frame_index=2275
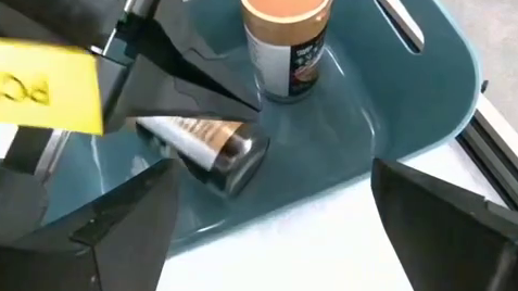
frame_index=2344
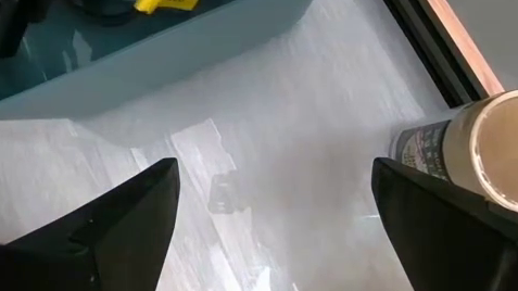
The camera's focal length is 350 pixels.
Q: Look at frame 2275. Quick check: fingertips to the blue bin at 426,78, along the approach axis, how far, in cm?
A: 11.5
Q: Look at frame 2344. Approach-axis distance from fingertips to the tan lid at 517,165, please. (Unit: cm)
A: 4.8
